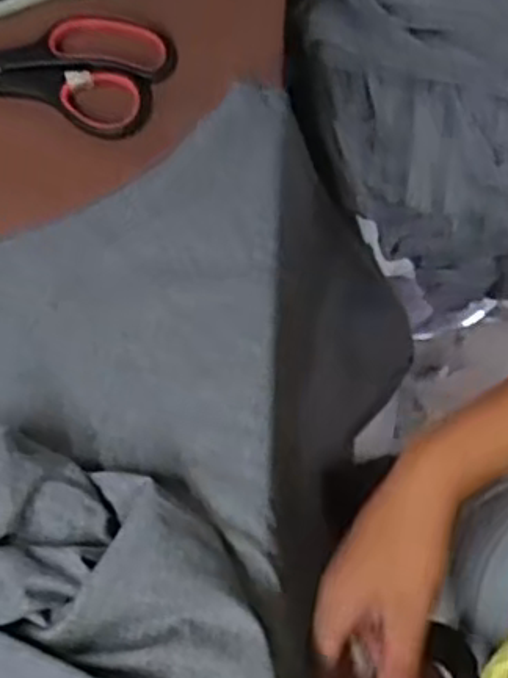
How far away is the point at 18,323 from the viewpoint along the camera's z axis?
1.546 feet

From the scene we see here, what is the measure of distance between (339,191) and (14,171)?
0.811 feet

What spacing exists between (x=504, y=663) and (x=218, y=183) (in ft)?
0.889

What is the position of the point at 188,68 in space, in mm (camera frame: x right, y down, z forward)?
(-36, -149, 524)

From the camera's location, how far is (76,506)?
420 millimetres

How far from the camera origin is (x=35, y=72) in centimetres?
51.4

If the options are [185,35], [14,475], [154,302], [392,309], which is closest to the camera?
[14,475]

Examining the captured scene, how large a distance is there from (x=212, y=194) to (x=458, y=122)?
163 millimetres

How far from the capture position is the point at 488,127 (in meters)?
0.549

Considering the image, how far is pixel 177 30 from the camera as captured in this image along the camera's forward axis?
0.526 m

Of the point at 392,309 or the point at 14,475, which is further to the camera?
the point at 392,309

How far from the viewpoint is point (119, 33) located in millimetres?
518

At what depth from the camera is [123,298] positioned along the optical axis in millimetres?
477

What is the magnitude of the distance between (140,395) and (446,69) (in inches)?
10.36

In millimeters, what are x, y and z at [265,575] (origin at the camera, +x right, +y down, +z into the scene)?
(6, 112, 437)

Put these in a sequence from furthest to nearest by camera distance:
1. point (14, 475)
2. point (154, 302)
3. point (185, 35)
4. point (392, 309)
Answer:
point (392, 309), point (185, 35), point (154, 302), point (14, 475)

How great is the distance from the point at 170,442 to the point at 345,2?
0.287 metres

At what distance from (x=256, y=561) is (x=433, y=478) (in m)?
0.092

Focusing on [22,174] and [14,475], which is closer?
[14,475]

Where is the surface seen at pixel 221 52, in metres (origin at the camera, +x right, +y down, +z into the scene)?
(-0.018, -0.160, 0.532)

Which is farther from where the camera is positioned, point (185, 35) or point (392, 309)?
point (392, 309)

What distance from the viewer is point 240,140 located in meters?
0.499

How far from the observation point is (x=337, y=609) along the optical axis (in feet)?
1.463
